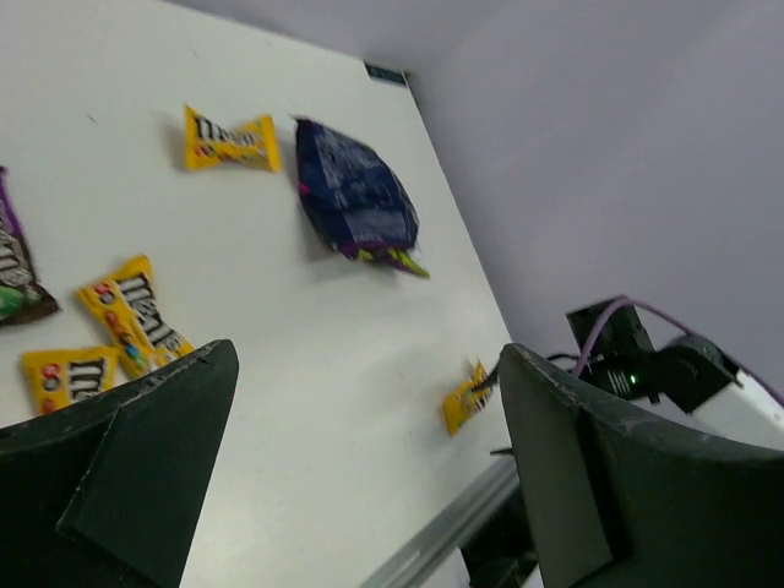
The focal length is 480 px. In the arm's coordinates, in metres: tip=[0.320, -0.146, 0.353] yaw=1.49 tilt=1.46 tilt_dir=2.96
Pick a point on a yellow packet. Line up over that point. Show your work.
Yellow packet: at (211, 146)
Spot straight below the gripper: (76, 482)
Error right in the image: about 0.017 m
Error up in the image: about 0.334 m
Image right, in the arm's axes = (cos(yaw), sin(yaw)) = (cos(1.49), sin(1.49)) = (0.081, 0.997)
Image up, in the arm's axes = (-sin(yaw), cos(yaw)) = (-0.997, 0.081)
Move = error right * image right + error up * image up = 0.017 * (0.081, 0.997) + 0.334 * (-0.997, 0.081) = (-0.332, 0.044) m
New position = tip + move = (0.320, -0.146) + (-0.332, 0.044) = (-0.012, -0.102) m
Length of the move = sqrt((-0.332)^2 + 0.044^2) = 0.335 m
Lined up before the move (within 0.02 m)? 0.335 >= 0.02, so no
